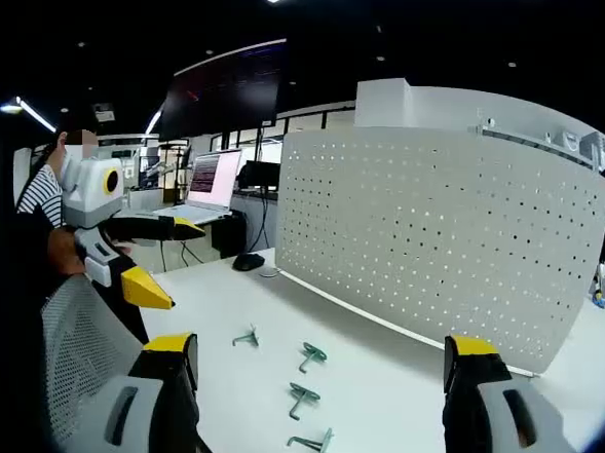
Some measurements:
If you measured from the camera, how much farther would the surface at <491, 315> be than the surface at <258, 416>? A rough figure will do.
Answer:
It's 2 inches farther away.
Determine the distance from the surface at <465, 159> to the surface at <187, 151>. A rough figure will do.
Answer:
My estimate is 174 inches.
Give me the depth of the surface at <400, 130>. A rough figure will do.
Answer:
The camera is 13 inches from the surface at <400, 130>.
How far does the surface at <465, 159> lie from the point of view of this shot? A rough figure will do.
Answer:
Around 10 inches.
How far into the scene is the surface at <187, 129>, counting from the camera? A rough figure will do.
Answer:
Maybe 29 inches.
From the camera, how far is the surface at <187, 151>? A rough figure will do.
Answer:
It's 143 inches away.
